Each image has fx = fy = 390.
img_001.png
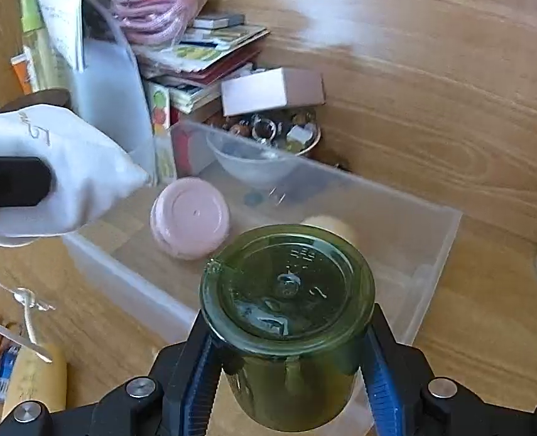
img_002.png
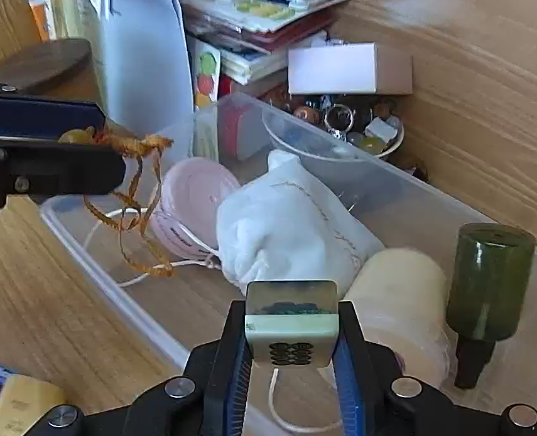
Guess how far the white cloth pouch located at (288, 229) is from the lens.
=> 19.9 cm.
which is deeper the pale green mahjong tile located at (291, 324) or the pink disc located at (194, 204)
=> The pink disc.
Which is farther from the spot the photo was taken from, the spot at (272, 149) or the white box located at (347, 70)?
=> The spot at (272, 149).
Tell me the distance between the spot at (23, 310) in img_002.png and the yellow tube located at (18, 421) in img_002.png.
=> 9.2 cm.
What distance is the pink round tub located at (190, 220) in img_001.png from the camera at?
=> 28.7 cm.
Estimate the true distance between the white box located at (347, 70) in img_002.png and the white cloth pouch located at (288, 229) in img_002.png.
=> 11.9 cm.
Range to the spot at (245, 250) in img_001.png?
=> 10.3 cm.
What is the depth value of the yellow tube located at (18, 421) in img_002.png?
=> 14.8 cm.
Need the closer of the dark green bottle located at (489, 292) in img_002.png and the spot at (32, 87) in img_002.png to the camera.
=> The dark green bottle located at (489, 292) in img_002.png.
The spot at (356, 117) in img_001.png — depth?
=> 36.6 cm.
